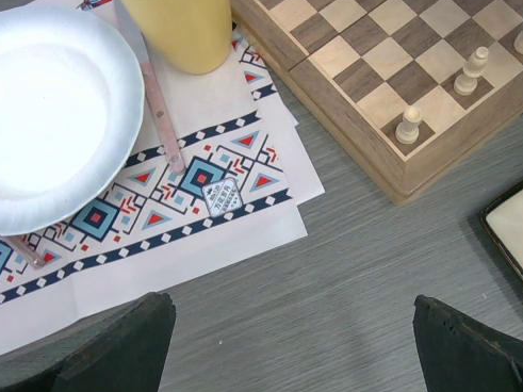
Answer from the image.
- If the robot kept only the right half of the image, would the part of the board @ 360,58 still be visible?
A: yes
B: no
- A: yes
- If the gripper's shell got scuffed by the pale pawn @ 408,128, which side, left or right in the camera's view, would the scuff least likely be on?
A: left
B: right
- A: left
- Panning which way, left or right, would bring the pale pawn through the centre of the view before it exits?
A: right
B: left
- A: right
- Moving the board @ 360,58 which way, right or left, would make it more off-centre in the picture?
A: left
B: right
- B: right
